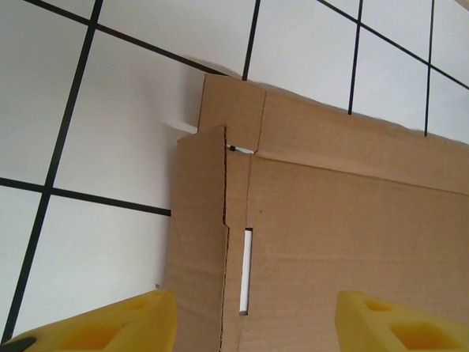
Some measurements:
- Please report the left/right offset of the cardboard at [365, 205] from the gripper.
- The lateral shift required before the jaws line up with the cardboard at [365, 205] is 9.5 cm right.
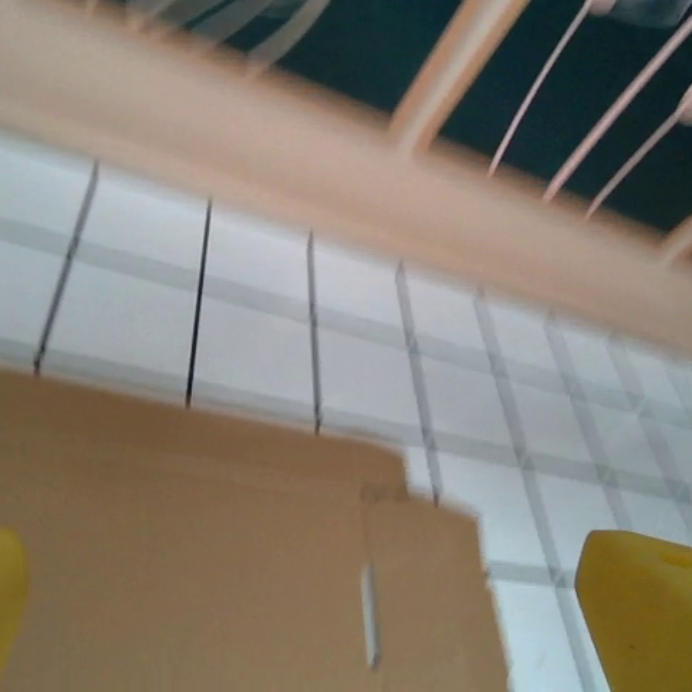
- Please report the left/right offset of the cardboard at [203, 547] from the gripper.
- The lateral shift required before the jaws line up with the cardboard at [203, 547] is 5.5 cm left.
